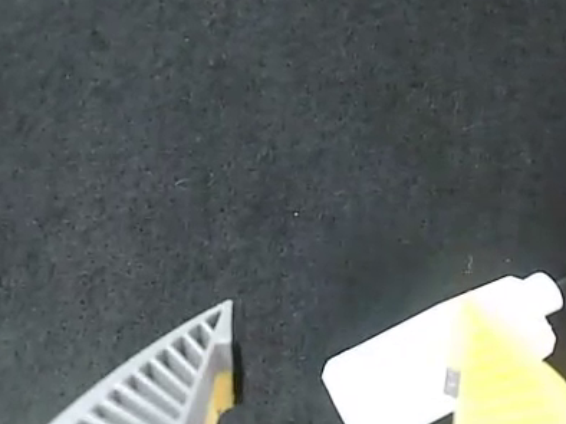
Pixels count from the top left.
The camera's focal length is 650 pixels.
Q: Estimate how far from the lens the spot at (86, 262) is.
A: 17.2 cm
Q: What's the camera's distance to the white socket at (425, 371)?
A: 13.5 cm
Q: How far does the camera sit from the spot at (369, 423)?
A: 13.4 cm
Q: Give me the depth of the spot at (356, 255).
A: 16.8 cm
Q: The white socket at (425, 371) and the spot at (332, 245): distance?
A: 4.5 cm
Q: i need the depth for the spot at (516, 270)
A: 16.5 cm
Q: Depth estimate for the spot at (477, 74), please.
A: 17.1 cm
Q: Find the real distance, not the image one, between the spot at (477, 74) and the spot at (369, 423).
A: 9.3 cm
